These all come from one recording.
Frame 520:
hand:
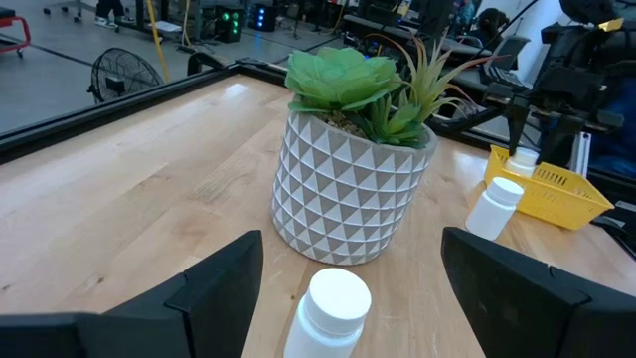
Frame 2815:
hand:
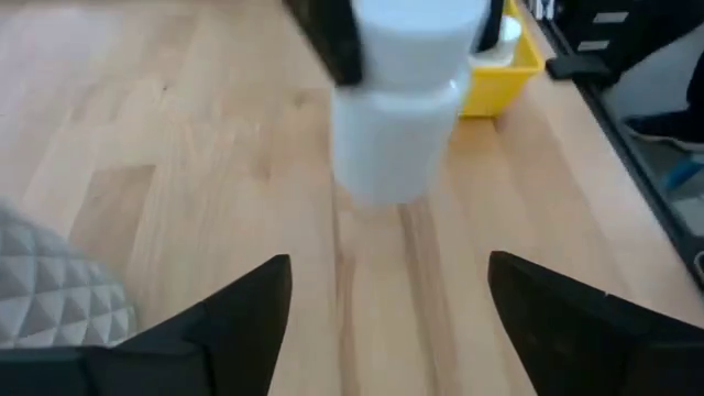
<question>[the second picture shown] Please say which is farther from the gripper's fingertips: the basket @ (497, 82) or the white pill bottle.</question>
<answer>The basket</answer>
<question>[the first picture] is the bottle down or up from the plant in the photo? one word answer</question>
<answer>Down</answer>
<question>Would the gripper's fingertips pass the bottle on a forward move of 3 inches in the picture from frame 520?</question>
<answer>Yep</answer>
